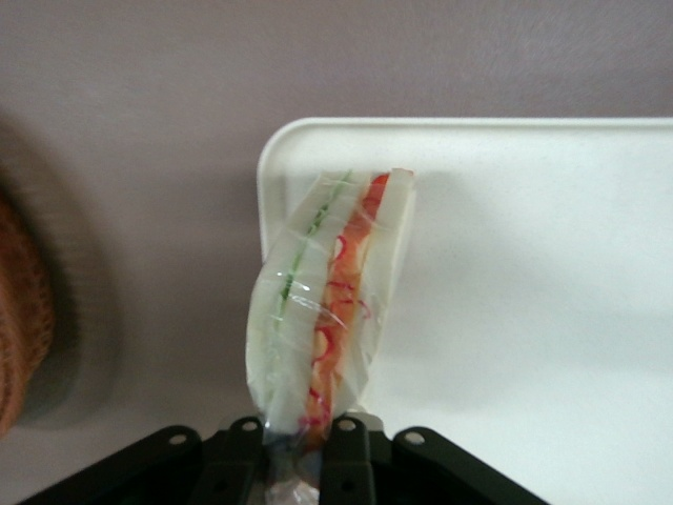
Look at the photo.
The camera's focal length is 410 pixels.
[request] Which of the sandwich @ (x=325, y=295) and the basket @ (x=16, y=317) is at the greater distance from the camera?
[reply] The basket.
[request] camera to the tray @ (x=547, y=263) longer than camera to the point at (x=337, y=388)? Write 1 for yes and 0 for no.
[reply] 1
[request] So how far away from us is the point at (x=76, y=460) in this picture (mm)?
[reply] 385 millimeters.
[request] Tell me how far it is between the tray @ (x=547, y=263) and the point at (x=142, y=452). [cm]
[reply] 20.5 centimeters.
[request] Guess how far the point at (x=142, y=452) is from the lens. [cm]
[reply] 10.7 centimeters.
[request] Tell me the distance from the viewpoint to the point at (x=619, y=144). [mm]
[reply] 194 millimeters.
